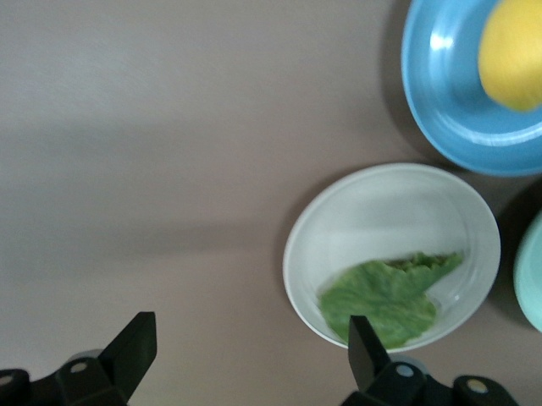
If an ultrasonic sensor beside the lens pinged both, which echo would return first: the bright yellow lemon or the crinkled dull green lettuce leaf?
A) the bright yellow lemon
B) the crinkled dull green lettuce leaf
A

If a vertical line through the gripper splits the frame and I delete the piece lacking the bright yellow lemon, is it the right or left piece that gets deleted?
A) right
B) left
B

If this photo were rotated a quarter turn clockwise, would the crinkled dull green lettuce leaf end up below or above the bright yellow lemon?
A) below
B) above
B

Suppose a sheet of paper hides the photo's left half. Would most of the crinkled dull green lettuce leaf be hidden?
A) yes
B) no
B

